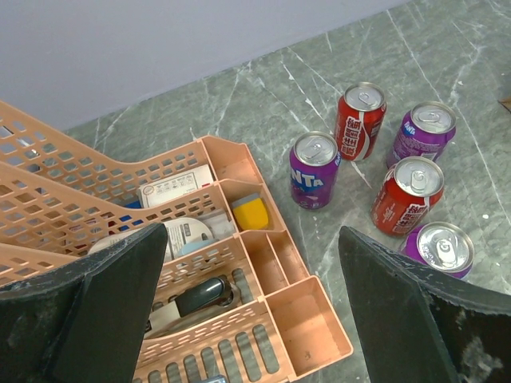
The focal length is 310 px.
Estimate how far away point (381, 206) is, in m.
0.40
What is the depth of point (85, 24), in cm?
49.0
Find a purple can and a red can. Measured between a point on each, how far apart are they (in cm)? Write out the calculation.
Purple can: pixel (314, 155), depth ≈ 38.6 cm
Red can: pixel (362, 104), depth ≈ 41.7 cm
Offset across the image ≈ 10.2 cm
Depth offset = 41.7 − 38.6 = 3.1 cm
Distance = √(offset across the image² + depth offset²) = √(10.2² + 3.1²) = 10.7 cm
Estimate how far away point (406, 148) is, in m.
0.42
